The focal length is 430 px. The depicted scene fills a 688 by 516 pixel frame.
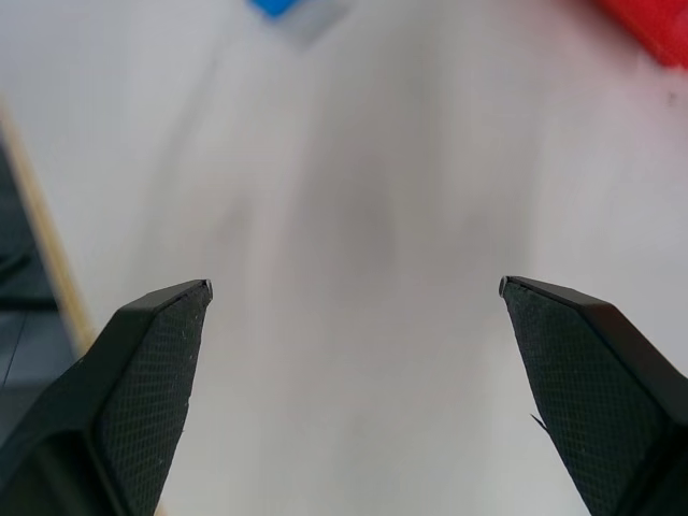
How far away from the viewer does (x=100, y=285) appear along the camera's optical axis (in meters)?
0.15

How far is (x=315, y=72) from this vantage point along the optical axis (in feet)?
0.60

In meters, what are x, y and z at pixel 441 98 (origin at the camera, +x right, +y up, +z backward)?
(0.043, 0.067, -0.177)

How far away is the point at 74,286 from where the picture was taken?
0.503 ft

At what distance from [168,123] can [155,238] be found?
0.05m

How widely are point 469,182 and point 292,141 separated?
7.3 centimetres

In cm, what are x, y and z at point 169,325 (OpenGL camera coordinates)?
(-3.1, -1.3, -7.8)

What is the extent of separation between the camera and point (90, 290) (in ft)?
0.50

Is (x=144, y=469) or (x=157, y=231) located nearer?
(x=144, y=469)

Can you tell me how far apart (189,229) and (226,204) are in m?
0.02

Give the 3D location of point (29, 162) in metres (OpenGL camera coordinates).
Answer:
(-0.121, 0.037, -0.165)

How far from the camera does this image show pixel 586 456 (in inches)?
2.75

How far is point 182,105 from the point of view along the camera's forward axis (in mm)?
177

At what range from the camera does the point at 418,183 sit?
166mm

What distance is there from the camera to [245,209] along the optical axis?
0.555ft

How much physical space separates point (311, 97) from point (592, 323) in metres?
0.15

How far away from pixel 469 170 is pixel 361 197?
0.143ft

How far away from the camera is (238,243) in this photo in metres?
0.16

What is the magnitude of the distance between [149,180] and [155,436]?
0.413ft

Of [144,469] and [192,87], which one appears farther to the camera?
[192,87]
